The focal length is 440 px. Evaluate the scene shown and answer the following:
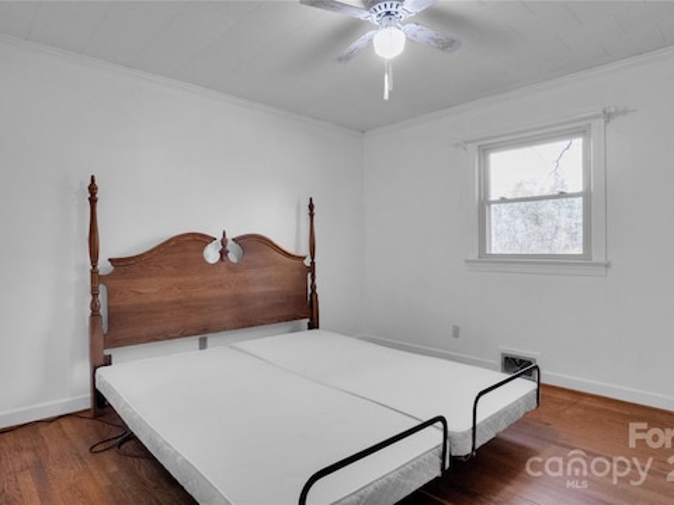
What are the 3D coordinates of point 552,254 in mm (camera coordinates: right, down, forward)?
(1672, 16, 3460)

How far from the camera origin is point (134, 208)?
3091 millimetres

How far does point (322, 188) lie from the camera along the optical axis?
4376 mm

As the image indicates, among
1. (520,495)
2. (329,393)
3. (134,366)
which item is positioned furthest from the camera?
(134,366)

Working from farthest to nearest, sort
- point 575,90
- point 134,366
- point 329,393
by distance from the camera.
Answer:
point 575,90
point 134,366
point 329,393

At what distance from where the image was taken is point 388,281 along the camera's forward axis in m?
4.56

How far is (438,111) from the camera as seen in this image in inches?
160

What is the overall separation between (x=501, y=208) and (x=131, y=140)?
2981mm

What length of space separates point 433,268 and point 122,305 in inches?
105

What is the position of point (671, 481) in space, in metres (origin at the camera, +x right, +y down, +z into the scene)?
(1.55, 1.07, 2.08)

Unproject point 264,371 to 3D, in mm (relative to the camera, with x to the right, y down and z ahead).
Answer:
(-451, 736, 2707)

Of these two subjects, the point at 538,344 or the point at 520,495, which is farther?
the point at 538,344

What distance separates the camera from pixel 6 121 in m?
2.58

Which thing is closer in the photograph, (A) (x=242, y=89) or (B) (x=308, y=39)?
(B) (x=308, y=39)

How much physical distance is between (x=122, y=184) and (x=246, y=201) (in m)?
1.02

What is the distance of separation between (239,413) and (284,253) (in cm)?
203

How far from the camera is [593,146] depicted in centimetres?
320

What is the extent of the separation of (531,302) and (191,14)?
3107mm

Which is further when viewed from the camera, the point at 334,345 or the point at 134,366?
the point at 334,345

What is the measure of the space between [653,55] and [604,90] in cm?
32

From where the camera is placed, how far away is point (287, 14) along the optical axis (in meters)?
2.35

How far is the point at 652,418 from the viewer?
2.81m

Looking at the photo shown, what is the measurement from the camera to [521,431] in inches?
103
